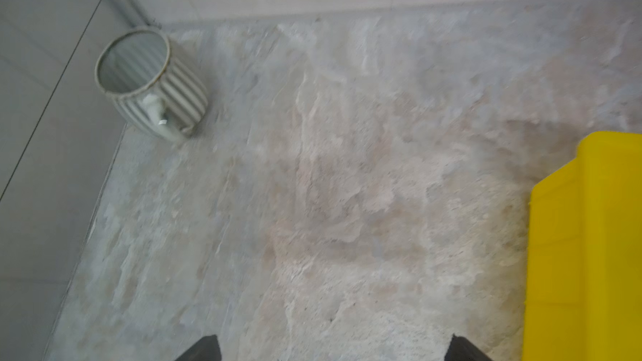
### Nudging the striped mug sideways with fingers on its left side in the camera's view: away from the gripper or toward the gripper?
Toward the gripper.

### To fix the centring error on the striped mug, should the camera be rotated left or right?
Left.

